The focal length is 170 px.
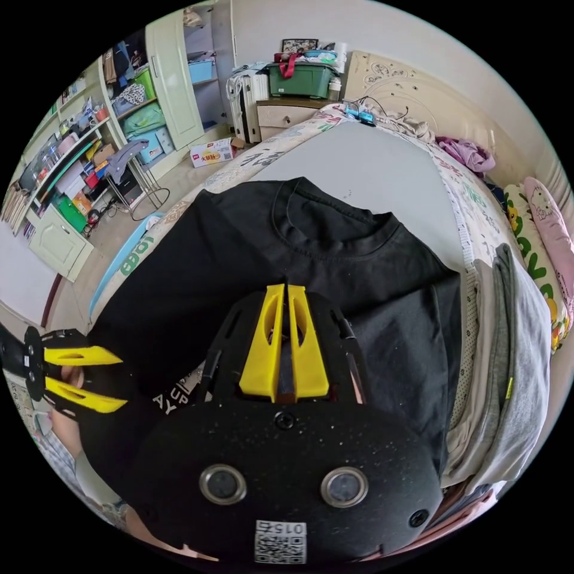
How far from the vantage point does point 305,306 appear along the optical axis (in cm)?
9.7

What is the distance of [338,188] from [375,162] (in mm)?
240

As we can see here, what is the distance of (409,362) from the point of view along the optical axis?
153 millimetres

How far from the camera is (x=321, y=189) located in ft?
0.935

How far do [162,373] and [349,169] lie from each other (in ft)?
1.713

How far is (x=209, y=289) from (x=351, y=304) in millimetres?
172

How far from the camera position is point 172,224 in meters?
0.281

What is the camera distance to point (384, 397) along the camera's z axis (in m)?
0.141

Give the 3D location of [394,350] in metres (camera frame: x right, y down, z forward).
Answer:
(0.120, 0.065, 0.160)

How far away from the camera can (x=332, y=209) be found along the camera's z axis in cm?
24.7

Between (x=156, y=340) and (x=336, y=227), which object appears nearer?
(x=156, y=340)

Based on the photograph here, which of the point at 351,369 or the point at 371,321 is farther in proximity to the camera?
the point at 371,321

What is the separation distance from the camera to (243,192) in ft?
0.885

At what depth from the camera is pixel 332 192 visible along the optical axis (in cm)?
28.2

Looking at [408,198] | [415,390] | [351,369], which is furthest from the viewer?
[408,198]

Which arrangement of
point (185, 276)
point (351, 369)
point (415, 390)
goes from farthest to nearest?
point (185, 276) > point (415, 390) > point (351, 369)

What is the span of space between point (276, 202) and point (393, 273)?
211mm

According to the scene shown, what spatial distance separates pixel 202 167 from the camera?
4.139ft

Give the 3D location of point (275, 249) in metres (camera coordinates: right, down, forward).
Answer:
(-0.017, -0.056, 0.219)

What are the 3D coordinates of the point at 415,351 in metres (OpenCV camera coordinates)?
(0.151, 0.070, 0.157)

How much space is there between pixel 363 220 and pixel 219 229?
226mm

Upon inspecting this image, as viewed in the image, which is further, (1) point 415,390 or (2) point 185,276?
(2) point 185,276

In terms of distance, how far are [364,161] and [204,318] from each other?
0.528 m
